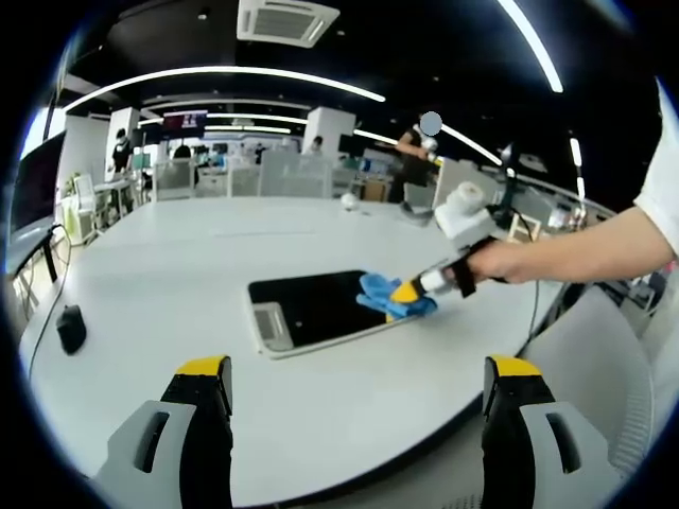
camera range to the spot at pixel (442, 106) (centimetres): 327.6
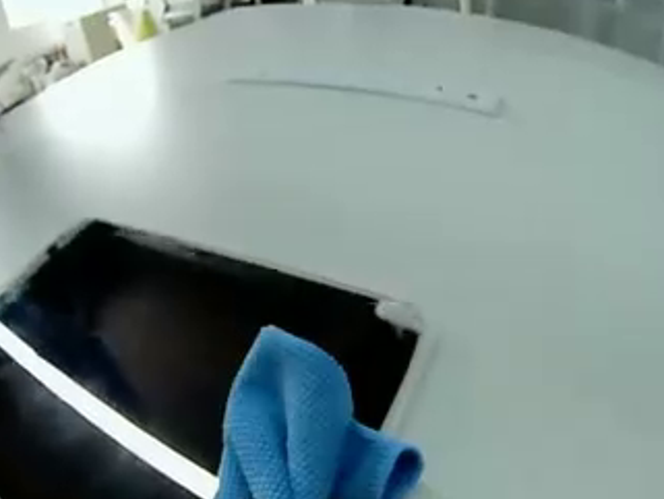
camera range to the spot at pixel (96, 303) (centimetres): 19.7
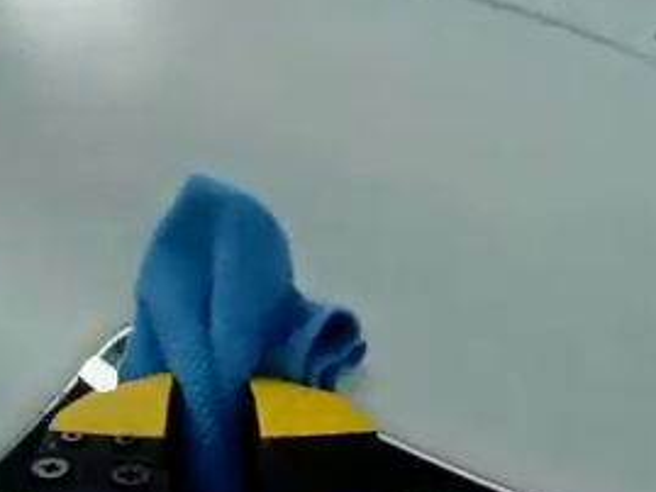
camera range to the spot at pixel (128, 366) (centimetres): 11.9
